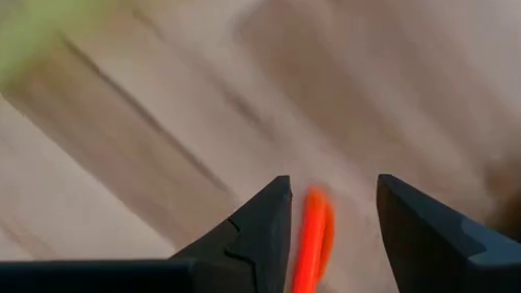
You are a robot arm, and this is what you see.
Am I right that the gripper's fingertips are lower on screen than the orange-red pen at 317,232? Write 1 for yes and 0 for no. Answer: 0
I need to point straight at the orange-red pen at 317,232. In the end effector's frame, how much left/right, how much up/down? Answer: left by 0.2 inches, down by 2.5 inches
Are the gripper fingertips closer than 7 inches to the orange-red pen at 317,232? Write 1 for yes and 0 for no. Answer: 1
